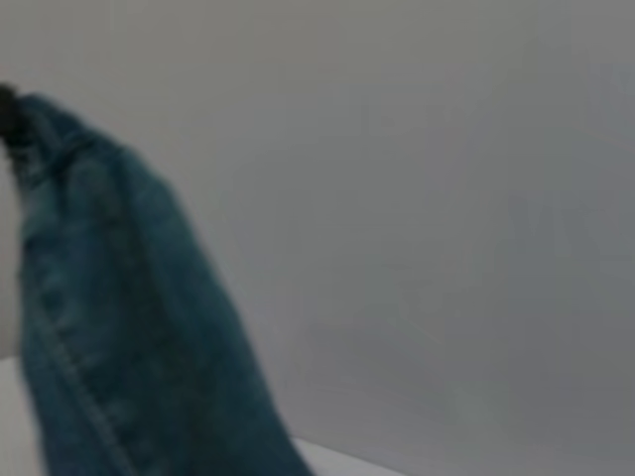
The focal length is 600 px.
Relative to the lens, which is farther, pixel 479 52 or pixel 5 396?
pixel 5 396

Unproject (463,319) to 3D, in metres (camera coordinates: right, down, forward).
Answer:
(0.083, 0.048, 0.357)

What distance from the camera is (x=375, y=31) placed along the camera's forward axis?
1.157ft

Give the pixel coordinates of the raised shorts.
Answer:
(119, 318)

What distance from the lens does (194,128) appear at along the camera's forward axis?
0.457m

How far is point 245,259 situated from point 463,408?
189 millimetres

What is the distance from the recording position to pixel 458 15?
32.1 centimetres

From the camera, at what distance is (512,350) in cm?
34.2

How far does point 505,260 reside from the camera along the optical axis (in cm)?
33.3

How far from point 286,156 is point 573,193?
0.188m

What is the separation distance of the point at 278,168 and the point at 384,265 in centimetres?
10.3

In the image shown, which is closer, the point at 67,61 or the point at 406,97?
the point at 406,97

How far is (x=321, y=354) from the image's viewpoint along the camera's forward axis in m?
0.429

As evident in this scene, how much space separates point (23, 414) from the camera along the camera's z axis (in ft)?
1.737

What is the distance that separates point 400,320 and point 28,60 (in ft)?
1.409

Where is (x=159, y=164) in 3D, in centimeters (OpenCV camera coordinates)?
(-13.4, -6.1, 49.0)

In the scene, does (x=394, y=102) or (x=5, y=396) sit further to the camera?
(x=5, y=396)

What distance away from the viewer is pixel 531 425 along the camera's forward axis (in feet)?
1.135
